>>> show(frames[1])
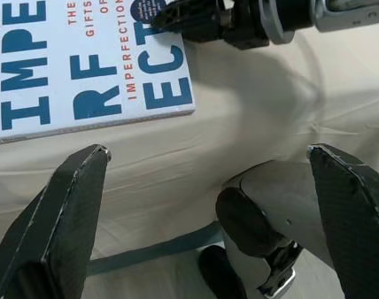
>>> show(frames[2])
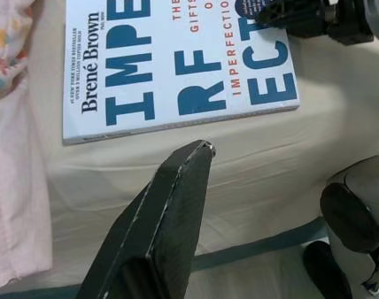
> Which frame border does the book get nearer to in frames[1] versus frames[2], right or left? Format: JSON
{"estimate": "left"}
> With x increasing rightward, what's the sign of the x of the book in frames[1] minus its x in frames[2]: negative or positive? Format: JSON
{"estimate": "negative"}
